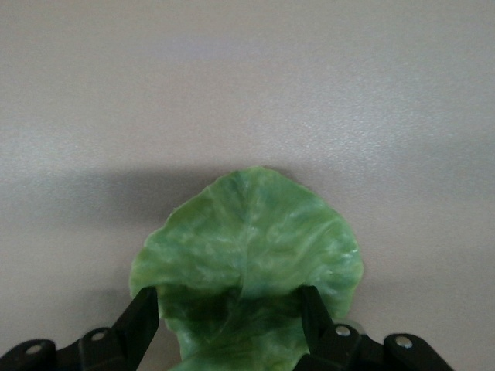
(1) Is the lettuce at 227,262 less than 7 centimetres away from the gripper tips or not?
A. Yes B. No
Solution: A. Yes
